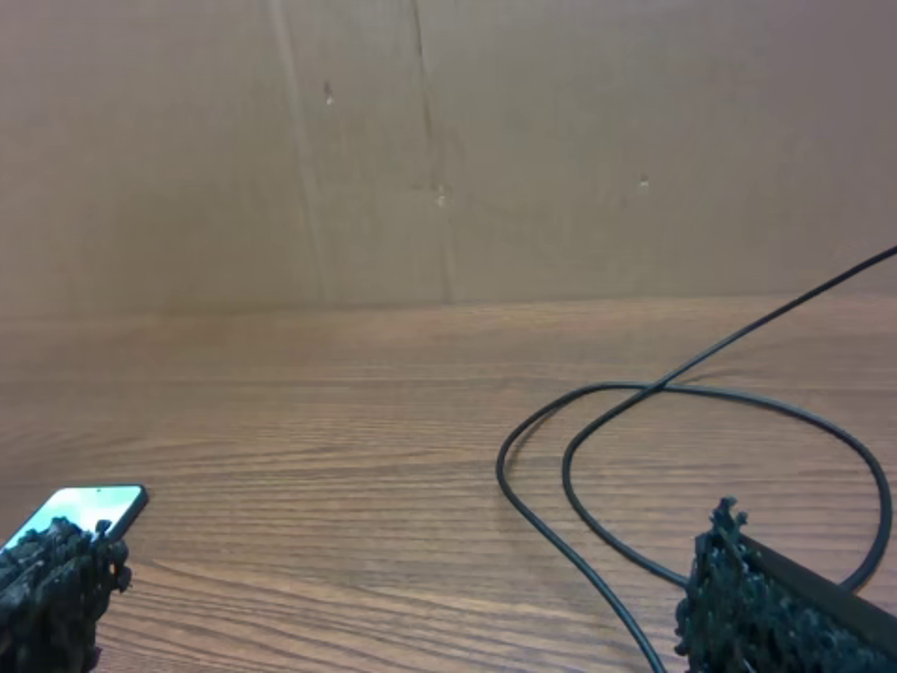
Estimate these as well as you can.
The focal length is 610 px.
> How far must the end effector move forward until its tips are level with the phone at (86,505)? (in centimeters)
26
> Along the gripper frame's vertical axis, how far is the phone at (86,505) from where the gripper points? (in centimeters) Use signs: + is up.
-21
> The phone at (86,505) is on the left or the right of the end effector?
left
